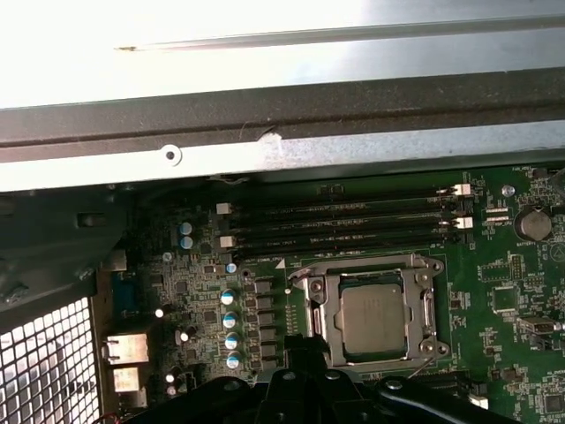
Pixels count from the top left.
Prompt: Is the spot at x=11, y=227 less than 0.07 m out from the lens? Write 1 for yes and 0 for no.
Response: 0

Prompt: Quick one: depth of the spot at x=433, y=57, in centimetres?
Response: It's 24.5 cm away.

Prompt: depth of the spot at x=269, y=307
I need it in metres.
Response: Looks like 0.225 m.

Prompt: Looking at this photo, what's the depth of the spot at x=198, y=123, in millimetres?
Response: It's about 78 mm away.

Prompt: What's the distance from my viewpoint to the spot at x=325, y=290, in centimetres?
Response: About 22.4 cm from the camera.

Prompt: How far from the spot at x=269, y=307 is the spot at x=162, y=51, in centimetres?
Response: Roughly 19.3 cm in a straight line.

